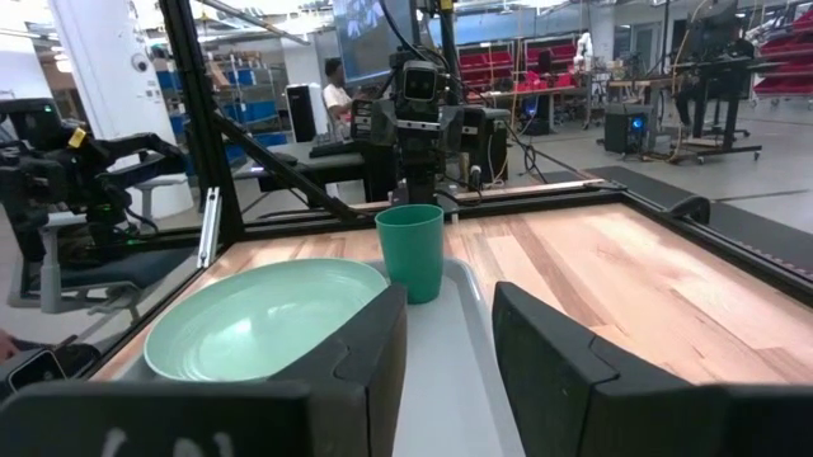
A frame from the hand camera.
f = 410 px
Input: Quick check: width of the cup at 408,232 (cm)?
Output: 6.6cm
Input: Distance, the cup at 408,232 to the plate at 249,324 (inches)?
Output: 8.5in
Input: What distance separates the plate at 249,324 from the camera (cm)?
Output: 47.6cm
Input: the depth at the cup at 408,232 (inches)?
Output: 17.3in
